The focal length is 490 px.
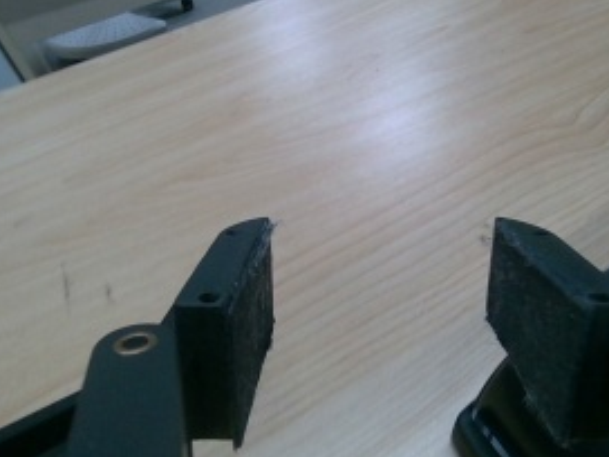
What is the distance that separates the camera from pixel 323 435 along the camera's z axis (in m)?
0.191

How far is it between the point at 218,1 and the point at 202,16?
14.2 cm

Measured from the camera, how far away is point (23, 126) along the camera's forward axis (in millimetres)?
400

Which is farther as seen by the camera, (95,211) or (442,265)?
(95,211)

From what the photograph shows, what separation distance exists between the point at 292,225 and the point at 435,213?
0.079m

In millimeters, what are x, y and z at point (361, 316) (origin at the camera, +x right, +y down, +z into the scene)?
(27, 41, 225)

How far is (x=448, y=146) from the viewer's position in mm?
298

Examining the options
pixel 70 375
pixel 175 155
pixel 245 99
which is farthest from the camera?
pixel 245 99

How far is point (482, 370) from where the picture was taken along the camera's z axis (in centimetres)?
19.7

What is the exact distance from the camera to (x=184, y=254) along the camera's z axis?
0.273 m

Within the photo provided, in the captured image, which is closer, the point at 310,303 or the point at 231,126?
the point at 310,303

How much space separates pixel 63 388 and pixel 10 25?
1320 millimetres

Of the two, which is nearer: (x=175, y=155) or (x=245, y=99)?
(x=175, y=155)

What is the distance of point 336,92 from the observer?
36.2cm

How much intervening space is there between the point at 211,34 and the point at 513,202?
33.7 centimetres

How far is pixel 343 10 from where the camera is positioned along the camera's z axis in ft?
1.519

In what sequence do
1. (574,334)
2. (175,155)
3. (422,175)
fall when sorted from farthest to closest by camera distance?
(175,155) → (422,175) → (574,334)

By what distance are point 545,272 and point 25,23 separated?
4.871ft

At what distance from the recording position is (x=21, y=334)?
253 millimetres

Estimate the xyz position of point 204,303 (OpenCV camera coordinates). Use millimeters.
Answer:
(-15, 11, 74)

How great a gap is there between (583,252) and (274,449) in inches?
6.66

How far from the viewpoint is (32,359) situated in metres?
0.241

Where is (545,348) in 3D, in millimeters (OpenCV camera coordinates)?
(40, 20, 78)
